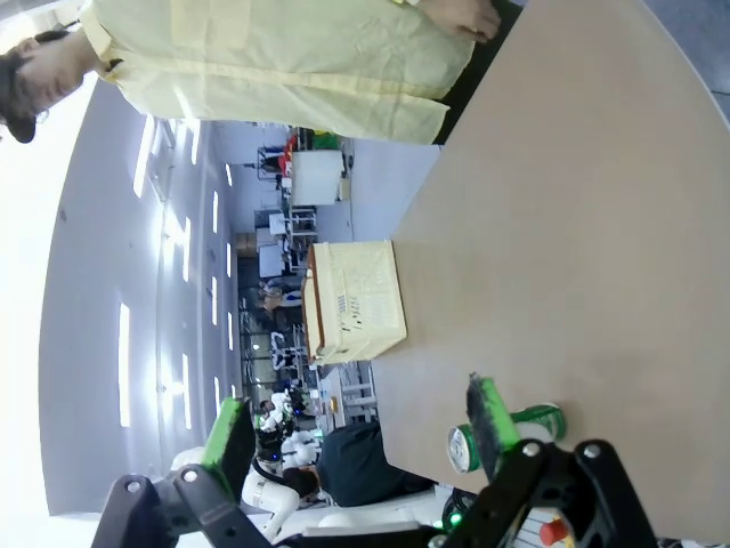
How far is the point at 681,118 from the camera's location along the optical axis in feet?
0.779

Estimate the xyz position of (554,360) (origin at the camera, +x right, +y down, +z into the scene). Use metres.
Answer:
(0.223, 0.090, 0.439)

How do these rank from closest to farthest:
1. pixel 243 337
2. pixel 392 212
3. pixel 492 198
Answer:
pixel 492 198 → pixel 392 212 → pixel 243 337

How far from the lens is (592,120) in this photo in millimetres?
343

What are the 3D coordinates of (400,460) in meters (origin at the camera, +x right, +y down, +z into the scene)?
(0.101, 0.487, 1.053)

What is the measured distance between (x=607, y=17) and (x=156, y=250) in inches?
191.86

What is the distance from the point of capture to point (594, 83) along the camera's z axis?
1.075 ft

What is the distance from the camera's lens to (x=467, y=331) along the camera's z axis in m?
0.660

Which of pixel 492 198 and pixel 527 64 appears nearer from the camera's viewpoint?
pixel 527 64

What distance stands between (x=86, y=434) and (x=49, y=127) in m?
2.175

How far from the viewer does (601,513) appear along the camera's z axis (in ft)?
0.240

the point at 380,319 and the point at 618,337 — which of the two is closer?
the point at 618,337

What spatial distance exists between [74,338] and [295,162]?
337.5cm

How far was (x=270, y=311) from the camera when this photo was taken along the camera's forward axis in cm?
531.1

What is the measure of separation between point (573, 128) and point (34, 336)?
8.783 ft

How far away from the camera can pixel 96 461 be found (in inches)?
94.27

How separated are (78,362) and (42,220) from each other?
1034mm

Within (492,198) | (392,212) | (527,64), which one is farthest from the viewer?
(392,212)

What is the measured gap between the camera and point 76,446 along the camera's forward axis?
2.157m

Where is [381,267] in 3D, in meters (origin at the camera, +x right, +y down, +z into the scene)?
(0.041, -0.037, 0.982)

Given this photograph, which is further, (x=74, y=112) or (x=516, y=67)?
(x=74, y=112)

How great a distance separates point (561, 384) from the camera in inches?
16.80

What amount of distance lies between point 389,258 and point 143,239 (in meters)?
3.801
